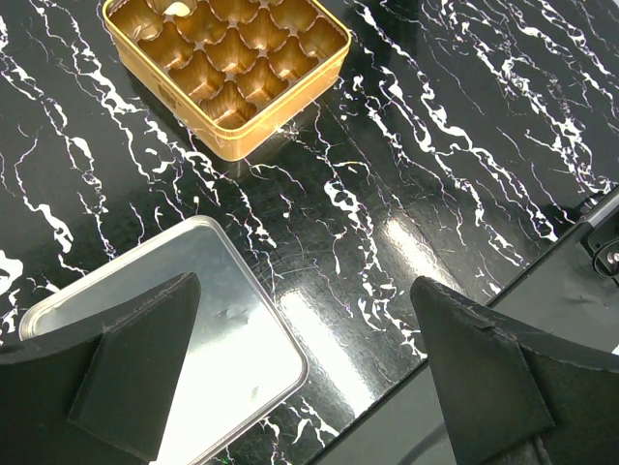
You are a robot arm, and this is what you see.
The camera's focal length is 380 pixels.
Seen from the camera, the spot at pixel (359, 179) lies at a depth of 410 millimeters.
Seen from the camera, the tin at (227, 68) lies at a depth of 393 millimeters.
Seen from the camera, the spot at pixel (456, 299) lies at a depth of 115 millimeters.
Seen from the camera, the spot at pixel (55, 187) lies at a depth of 350 millimeters.
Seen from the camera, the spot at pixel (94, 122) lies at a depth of 373 millimeters.
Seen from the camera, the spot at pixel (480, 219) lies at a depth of 425 millimeters.
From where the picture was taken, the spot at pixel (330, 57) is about 375 millimeters away.
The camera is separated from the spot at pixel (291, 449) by 327 millimeters.
